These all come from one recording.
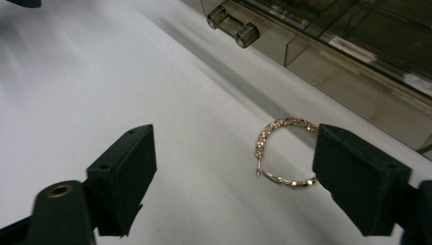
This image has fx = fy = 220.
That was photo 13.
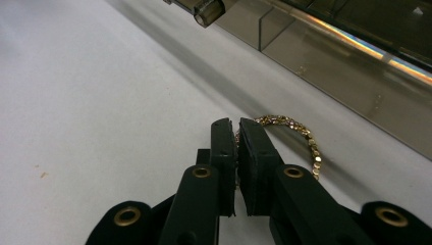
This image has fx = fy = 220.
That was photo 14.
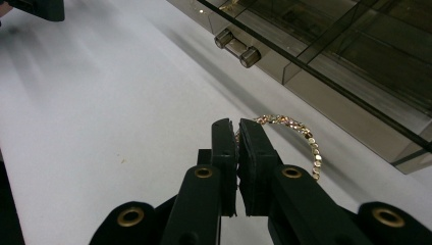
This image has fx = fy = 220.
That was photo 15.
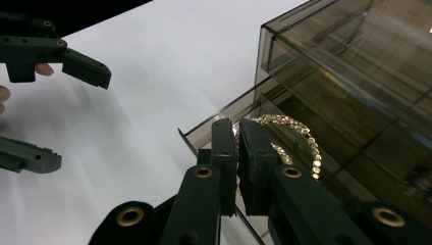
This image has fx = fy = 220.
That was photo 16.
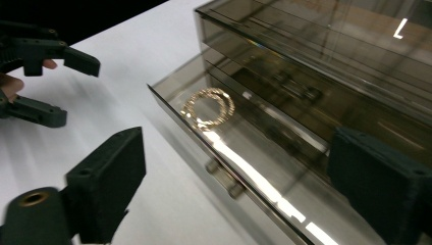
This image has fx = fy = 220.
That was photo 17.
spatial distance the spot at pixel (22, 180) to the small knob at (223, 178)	0.226 meters
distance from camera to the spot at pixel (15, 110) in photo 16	0.249 meters
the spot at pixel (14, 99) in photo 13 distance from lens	0.199 meters
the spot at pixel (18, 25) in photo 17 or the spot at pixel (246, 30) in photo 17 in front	the spot at pixel (246, 30) in photo 17
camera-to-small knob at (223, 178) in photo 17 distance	0.159 meters
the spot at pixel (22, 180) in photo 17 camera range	0.235 meters
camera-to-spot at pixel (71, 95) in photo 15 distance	0.215 meters
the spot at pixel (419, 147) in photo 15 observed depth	0.087 meters
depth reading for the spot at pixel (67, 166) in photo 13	0.156 meters
